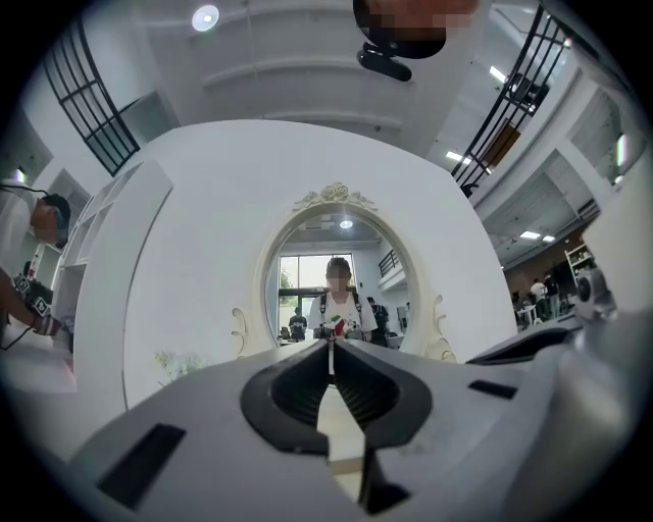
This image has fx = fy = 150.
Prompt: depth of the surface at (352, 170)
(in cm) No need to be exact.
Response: Around 64 cm

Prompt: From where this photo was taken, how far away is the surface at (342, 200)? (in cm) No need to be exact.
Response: Around 52 cm

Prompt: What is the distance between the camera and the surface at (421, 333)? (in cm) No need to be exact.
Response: Around 37 cm

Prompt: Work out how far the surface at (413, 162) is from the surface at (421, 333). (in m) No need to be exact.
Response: Around 0.99 m

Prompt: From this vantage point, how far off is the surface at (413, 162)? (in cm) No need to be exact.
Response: Around 81 cm

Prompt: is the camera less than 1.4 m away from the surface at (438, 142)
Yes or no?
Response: No

